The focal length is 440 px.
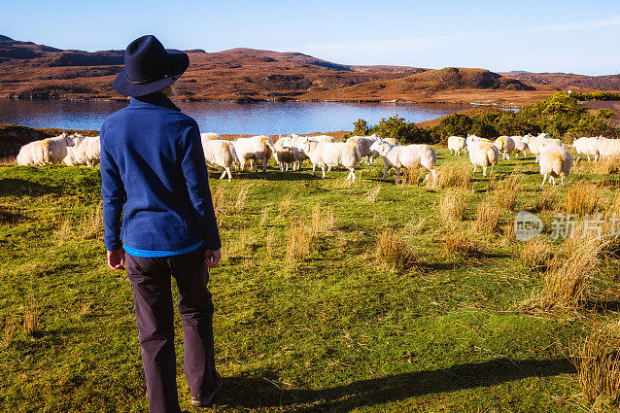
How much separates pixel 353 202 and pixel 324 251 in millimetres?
3764

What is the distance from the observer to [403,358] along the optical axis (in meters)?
4.22

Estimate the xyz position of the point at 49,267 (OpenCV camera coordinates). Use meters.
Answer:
(-4.02, 0.96, 7.02)

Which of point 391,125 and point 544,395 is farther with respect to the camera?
point 391,125

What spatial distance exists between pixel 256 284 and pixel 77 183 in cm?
850

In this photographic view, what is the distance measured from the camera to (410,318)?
5.08 m

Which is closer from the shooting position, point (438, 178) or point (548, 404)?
point (548, 404)

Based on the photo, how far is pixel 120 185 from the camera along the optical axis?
10.2 feet

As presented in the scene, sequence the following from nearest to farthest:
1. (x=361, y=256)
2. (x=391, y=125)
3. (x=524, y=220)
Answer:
(x=361, y=256) < (x=524, y=220) < (x=391, y=125)

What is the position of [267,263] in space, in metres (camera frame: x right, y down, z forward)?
(-0.67, 0.92, 7.00)

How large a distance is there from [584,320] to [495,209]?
4.20 metres

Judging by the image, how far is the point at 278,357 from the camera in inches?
170

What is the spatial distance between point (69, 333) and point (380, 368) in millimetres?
3399

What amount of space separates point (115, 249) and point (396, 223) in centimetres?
672

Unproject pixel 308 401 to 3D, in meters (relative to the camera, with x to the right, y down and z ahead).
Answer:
(-0.01, 1.66, 3.63)

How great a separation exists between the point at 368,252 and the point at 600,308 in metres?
3.45

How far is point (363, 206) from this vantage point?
34.7 ft

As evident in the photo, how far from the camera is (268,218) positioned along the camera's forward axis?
32.4 ft

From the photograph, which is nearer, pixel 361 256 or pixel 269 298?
pixel 269 298

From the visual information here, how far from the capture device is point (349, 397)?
12.0 feet

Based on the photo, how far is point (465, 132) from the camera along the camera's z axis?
3655 cm

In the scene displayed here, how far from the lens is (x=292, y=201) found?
11.5 meters

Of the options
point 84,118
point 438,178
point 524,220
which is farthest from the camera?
point 84,118
